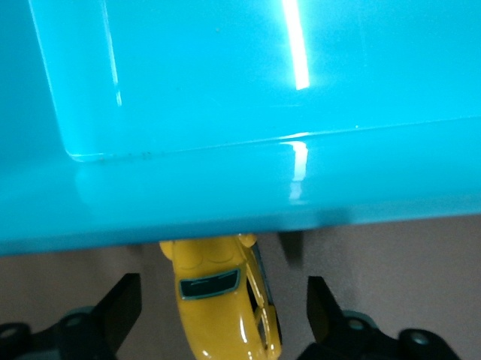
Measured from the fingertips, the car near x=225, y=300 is 3.0 cm away.
